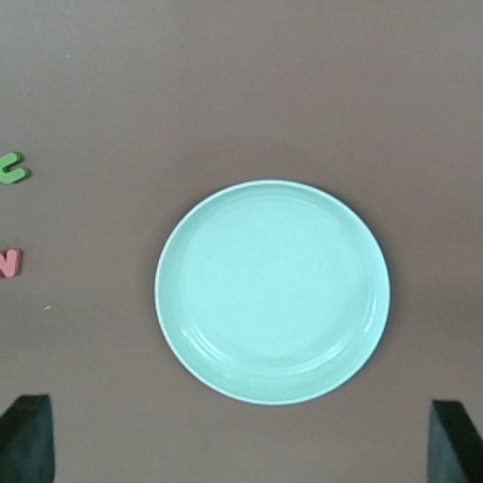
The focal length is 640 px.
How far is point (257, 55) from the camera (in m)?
0.53
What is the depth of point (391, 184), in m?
0.54
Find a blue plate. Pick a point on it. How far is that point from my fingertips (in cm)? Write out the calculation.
Where the fingertips would meet: at (246, 414), depth ≈ 16.4 cm
Blue plate: at (272, 273), depth ≈ 55.6 cm
Forward = object depth - fingertip depth = 55.6 - 16.4 = 39.2 cm
Right of the fingertips ≈ -0.3 cm
Down from the fingertips ≈ 2.0 cm
Total distance = sqrt(forward^2 + right^2 + down^2) = sqrt(39.2^2 + (-0.3)^2 + 2.0^2) = 39.3 cm
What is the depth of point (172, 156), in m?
0.55
